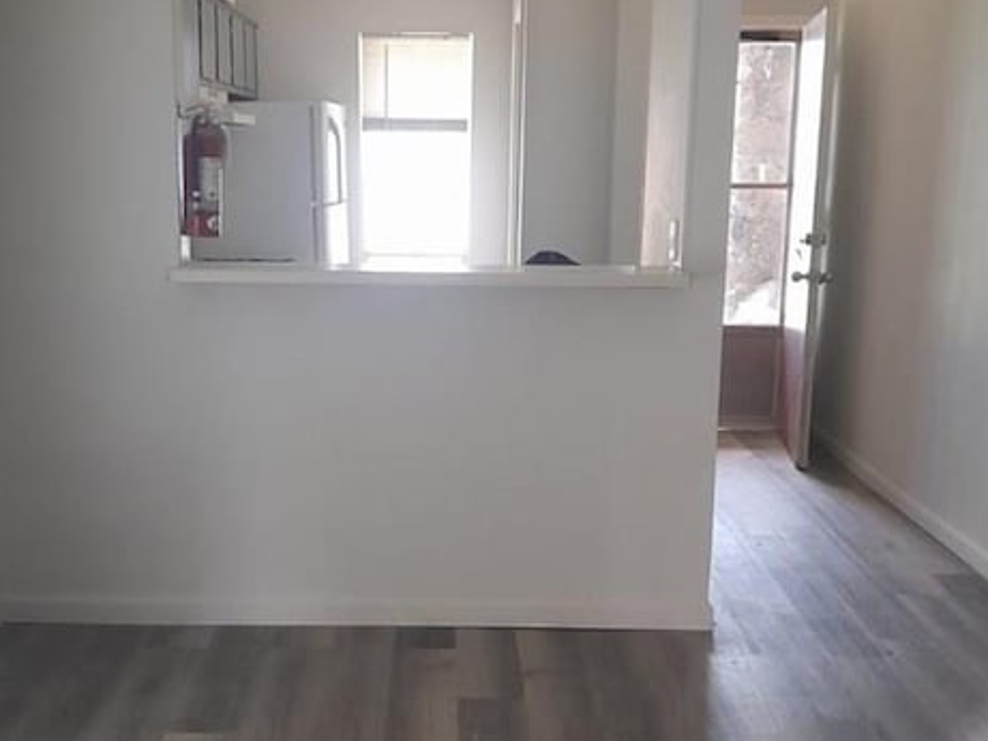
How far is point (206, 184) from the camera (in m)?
3.75
